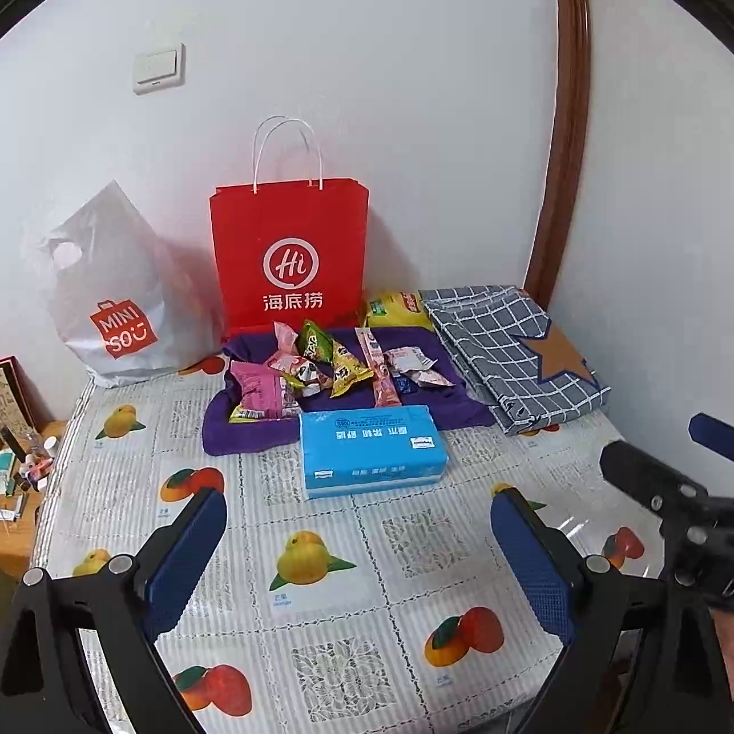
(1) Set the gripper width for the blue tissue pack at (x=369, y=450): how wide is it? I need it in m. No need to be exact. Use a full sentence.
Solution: The true width of the blue tissue pack at (x=369, y=450) is 0.09 m.
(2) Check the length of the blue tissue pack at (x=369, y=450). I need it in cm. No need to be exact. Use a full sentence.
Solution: The actual length of the blue tissue pack at (x=369, y=450) is close to 15 cm.
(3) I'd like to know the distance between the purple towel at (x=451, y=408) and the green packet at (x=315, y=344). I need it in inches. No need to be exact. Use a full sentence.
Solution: The segment joining the purple towel at (x=451, y=408) and the green packet at (x=315, y=344) has a length of 9 in.
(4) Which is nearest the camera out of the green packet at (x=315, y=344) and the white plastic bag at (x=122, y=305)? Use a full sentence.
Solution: Of the green packet at (x=315, y=344) and the white plastic bag at (x=122, y=305), nearest the camera position is the white plastic bag.
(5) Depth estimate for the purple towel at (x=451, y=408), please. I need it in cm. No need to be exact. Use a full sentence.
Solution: Relative to the camera, the purple towel at (x=451, y=408) sits at a depth of 46 cm.
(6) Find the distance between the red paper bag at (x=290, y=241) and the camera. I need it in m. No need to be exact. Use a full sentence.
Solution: The z-distance from the camera to the red paper bag at (x=290, y=241) is 0.47 m.
